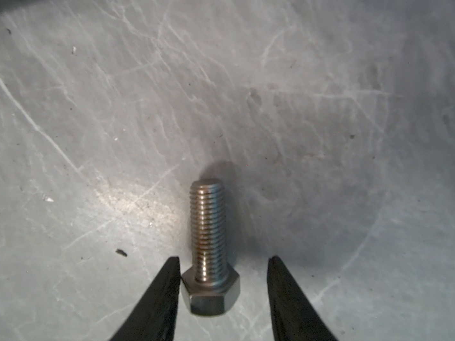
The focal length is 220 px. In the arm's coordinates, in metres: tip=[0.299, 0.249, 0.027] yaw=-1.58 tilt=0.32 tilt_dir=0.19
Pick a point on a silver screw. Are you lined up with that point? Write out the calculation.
Silver screw: at (210, 289)
Spot straight below the gripper: (221, 268)
Error right in the image ≈ -0.004 m
Error up in the image ≈ -0.004 m
Image right, in the arm's axes = (cos(yaw), sin(yaw)) = (cos(-1.58), sin(-1.58)) = (-0.009, -1.000)
Image up, in the arm's axes = (-sin(yaw), cos(yaw)) = (1.000, -0.009)
Move = error right * image right + error up * image up = -0.004 * (-0.009, -1.000) + (-0.004) * (1.000, -0.009) = (-0.004, 0.004) m
New position = tip + move = (0.299, 0.249) + (-0.004, 0.004) = (0.295, 0.253) m
Distance to move = sqrt((-0.004)^2 + 0.004^2) = 0.006 m
Lined up (within 0.02 m)? 0.006 < 0.02, so yes
